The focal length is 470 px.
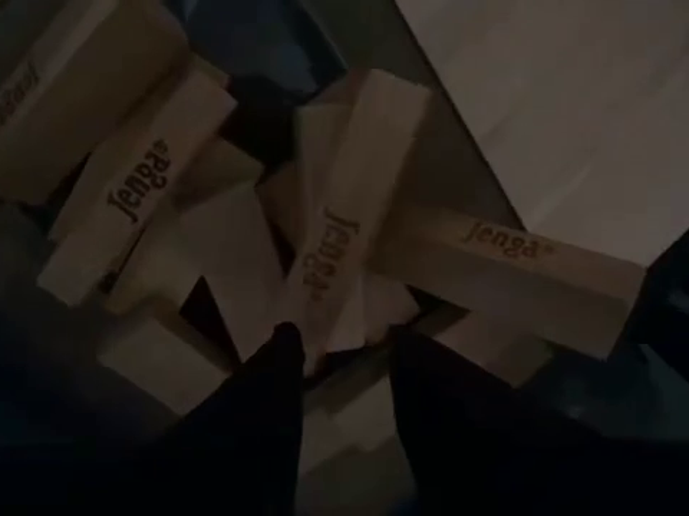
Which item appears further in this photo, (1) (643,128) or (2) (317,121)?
(1) (643,128)

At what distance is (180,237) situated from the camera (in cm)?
13.3

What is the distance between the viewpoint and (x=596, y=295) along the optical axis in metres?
0.131

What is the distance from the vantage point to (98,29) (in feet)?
0.345

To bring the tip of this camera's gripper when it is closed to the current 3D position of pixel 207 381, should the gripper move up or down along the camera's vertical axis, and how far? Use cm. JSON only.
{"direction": "down", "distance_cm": 2.4}

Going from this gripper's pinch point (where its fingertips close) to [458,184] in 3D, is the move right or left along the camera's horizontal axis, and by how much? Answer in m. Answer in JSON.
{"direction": "right", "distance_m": 0.045}

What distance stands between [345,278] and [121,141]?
7.4 cm

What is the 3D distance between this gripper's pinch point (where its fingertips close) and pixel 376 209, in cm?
3.9

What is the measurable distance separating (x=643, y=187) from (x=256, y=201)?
178 mm

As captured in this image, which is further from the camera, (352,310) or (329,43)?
(329,43)

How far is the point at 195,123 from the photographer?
12.0cm

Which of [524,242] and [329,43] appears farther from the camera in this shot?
[329,43]

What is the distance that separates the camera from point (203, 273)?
138 mm

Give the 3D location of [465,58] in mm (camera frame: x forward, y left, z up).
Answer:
(178, -45, 75)

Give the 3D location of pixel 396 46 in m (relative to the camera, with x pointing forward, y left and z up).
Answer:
(0.171, -0.019, 0.077)

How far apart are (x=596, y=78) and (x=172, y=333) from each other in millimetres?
189

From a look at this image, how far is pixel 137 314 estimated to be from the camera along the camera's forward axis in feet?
0.477

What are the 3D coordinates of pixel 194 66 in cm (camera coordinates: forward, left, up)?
(11.9, 3.9, 5.0)

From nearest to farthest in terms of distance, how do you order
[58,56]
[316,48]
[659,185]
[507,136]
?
[58,56] < [316,48] < [507,136] < [659,185]

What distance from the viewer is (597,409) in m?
0.244

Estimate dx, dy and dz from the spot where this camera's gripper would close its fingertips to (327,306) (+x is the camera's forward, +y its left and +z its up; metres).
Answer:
(0.027, 0.006, 0.006)

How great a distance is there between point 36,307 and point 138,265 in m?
0.065

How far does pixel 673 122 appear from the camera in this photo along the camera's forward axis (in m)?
0.206

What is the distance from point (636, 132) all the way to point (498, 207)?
6.6 centimetres

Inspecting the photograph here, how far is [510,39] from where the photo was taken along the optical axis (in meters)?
0.180

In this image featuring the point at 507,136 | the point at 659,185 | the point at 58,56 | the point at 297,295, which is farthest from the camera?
the point at 659,185

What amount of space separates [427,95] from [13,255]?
6.07 inches
